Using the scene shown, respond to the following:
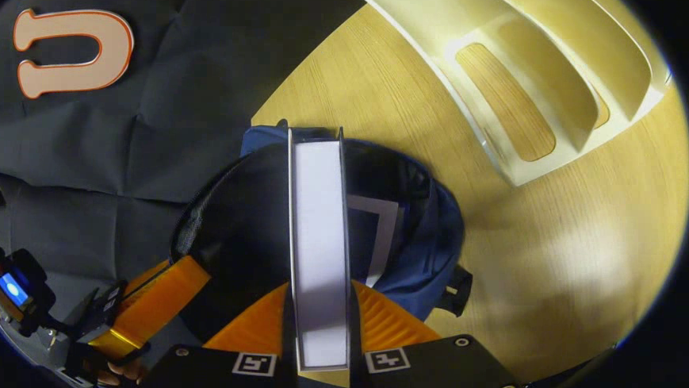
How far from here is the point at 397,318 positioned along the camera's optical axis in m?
0.103

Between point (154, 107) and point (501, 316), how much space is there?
2.575 ft

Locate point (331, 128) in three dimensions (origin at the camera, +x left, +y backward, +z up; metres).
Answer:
(0.021, -0.434, 0.129)

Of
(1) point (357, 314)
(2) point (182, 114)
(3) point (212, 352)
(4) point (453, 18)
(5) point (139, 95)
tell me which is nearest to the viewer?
(3) point (212, 352)

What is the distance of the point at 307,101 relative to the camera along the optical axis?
48.8 centimetres

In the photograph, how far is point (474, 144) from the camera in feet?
0.876

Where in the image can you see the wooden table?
(562, 267)

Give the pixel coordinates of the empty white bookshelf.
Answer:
[514, 45]

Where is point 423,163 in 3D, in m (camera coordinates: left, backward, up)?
(-0.102, -0.312, 0.043)

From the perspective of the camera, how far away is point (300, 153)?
0.443 ft

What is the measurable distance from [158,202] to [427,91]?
0.752 metres

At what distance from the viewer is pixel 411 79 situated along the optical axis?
32.3 cm

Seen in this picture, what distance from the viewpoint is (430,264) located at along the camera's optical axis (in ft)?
0.837

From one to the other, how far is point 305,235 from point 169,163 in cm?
67.1

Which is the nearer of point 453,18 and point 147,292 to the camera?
point 147,292

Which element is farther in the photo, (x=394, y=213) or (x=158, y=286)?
(x=394, y=213)

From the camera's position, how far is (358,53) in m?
0.394

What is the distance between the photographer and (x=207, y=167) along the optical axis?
2.220ft

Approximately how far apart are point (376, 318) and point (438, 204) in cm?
18.4
